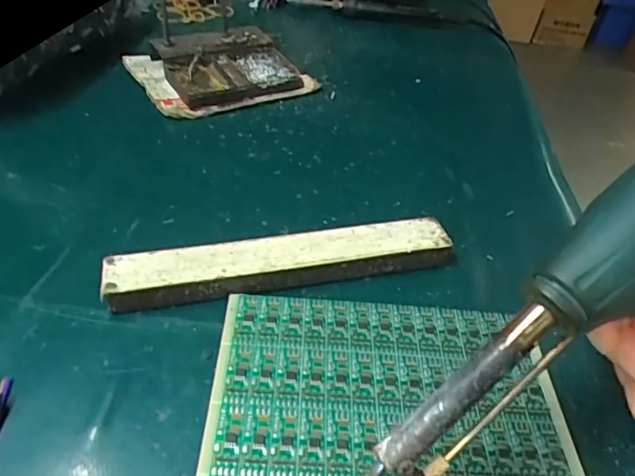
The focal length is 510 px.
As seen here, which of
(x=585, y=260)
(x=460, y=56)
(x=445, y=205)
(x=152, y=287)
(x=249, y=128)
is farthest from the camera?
(x=460, y=56)

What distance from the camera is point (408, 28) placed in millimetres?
625

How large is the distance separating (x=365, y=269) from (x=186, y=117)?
220 millimetres

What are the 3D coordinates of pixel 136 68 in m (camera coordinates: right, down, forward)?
(-0.168, -0.158, 0.478)

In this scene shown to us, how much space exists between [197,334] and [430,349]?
122 mm

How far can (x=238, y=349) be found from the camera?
259 millimetres

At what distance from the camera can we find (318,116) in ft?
1.491

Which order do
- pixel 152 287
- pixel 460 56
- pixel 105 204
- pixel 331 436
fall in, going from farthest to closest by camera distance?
pixel 460 56 > pixel 105 204 > pixel 152 287 > pixel 331 436

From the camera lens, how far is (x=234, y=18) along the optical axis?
0.600 m

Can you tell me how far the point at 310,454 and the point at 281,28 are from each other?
0.511m

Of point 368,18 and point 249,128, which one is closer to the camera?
point 249,128

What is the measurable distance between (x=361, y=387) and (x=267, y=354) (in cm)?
4.9

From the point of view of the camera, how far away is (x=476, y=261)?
1.094 feet

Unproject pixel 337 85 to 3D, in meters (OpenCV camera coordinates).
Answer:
(0.020, -0.148, 0.502)

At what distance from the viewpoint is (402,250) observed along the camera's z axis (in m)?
0.309

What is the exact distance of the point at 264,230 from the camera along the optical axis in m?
0.338

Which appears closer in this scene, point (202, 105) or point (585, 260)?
point (585, 260)

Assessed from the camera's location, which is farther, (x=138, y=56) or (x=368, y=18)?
(x=368, y=18)

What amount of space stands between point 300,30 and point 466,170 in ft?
1.003

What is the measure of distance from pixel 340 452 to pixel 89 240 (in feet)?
0.641

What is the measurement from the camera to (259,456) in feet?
0.722

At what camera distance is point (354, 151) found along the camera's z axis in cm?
41.6

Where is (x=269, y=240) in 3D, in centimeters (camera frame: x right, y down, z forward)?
(-2.8, 0.2, 30.0)
